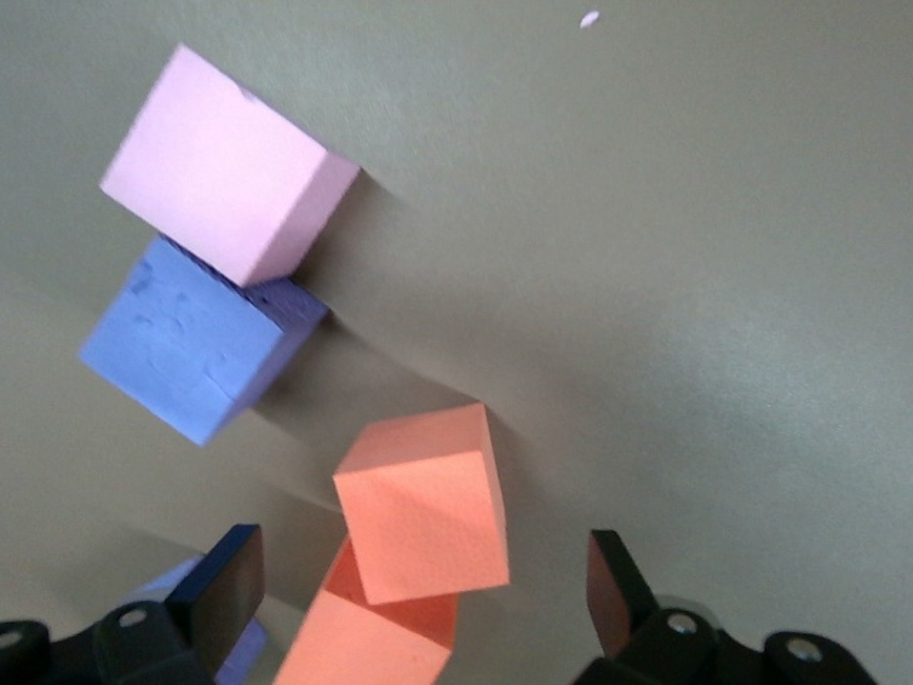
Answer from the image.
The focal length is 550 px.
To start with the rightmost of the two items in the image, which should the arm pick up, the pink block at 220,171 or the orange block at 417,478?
the orange block
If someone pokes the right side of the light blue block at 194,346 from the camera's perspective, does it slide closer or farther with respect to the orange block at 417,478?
farther
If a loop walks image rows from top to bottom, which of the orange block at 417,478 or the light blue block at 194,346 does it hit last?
the orange block
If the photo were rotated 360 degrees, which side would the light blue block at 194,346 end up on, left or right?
left
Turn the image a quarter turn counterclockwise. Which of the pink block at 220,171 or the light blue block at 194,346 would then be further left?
the pink block
